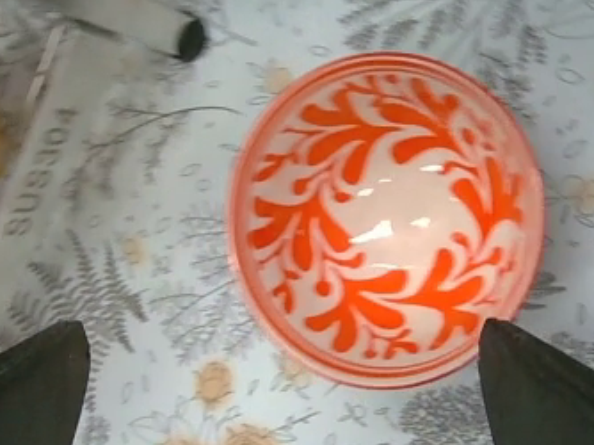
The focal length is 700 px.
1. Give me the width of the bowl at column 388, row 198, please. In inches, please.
4.4in
